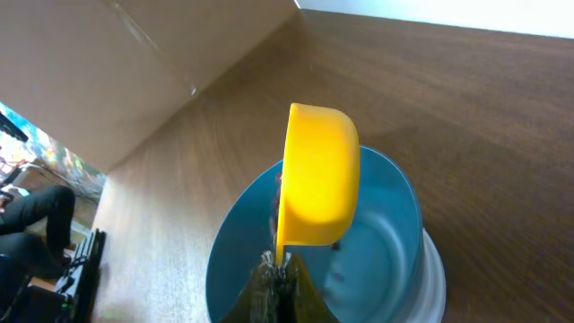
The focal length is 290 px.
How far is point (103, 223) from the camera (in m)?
0.681
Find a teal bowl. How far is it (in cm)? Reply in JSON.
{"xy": [365, 274], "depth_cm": 22.5}
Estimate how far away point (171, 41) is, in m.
0.828
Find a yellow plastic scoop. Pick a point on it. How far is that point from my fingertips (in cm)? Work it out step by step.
Where the fingertips would meet: at (283, 267), depth ≈ 9.5 cm
Yellow plastic scoop: at (319, 178), depth ≈ 9.8 cm
Forward = object depth - fingertip depth = 9.8 - 9.5 = 0.3 cm
Right of the fingertips ≈ 1.2 cm
Down from the fingertips ≈ -2.9 cm
Straight-line distance = √(forward² + right² + down²) = √(0.3² + 1.2² + (-2.9)²) = 3.2 cm
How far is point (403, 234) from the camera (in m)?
0.211
